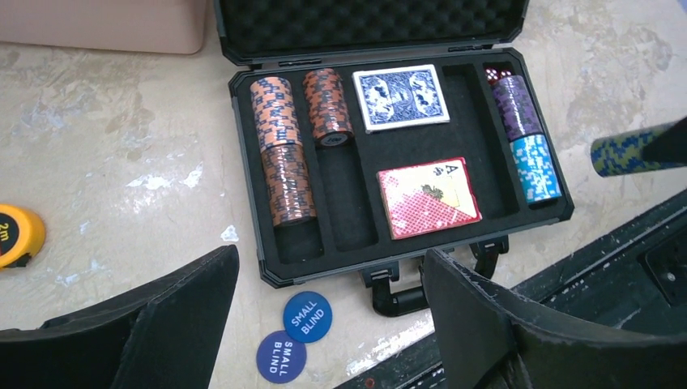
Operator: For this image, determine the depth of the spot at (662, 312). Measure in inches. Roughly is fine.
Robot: About 17 in.
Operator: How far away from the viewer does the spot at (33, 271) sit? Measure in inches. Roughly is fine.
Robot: About 12 in.
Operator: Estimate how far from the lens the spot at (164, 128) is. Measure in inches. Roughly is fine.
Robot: About 14 in.
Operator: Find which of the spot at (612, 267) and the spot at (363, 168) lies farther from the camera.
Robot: The spot at (612, 267).
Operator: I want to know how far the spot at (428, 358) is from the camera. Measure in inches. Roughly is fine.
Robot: About 14 in.
